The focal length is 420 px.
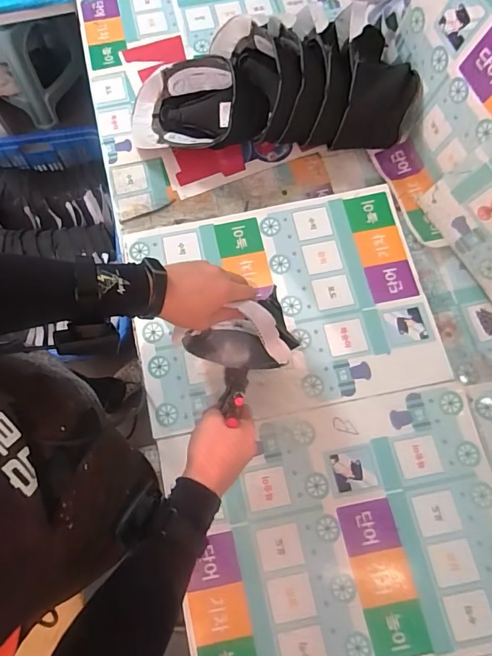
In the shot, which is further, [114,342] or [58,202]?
[58,202]

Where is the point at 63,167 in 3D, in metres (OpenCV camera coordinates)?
(-0.641, -0.562, 1.370)

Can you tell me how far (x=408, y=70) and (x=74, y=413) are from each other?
2.670ft

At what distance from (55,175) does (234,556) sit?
1306 mm

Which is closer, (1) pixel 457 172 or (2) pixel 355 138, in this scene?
(1) pixel 457 172

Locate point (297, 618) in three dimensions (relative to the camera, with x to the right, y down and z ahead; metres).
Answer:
(0.070, 0.440, 0.697)

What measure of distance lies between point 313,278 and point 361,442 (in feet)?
0.985

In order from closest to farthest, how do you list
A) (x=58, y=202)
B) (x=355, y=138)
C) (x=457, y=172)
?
(x=457, y=172), (x=355, y=138), (x=58, y=202)

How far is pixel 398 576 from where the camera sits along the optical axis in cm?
72.7

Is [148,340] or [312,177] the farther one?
[312,177]

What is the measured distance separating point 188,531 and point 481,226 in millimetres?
699

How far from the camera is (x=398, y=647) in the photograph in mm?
706

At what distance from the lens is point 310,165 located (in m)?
0.884

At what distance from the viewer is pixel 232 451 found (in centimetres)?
51.8

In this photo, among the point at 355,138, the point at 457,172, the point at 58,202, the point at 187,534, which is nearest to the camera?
the point at 187,534

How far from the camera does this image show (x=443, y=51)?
721mm

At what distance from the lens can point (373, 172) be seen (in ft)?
2.933

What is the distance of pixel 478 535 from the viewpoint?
0.751 metres

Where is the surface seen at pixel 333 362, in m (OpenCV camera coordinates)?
(0.147, 0.057, 0.794)

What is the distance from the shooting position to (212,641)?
0.677 meters

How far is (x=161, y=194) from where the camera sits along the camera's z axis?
843mm

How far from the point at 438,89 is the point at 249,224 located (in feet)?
1.291

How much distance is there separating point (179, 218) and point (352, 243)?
0.343 metres
